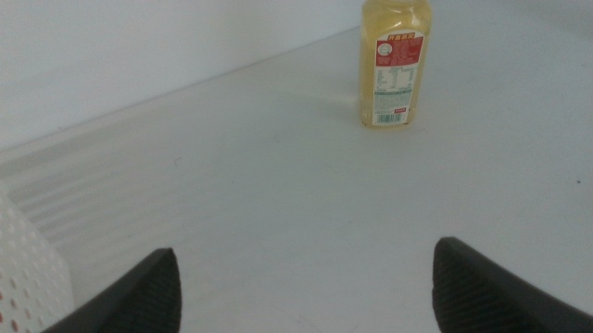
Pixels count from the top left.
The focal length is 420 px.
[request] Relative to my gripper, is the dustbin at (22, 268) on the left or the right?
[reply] left
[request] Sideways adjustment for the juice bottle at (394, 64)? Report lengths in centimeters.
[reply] right by 8.6 centimeters
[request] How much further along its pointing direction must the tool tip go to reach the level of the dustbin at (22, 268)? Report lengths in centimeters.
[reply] 15.5 centimeters
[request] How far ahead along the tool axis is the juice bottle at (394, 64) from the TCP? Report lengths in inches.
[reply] 11.5 inches
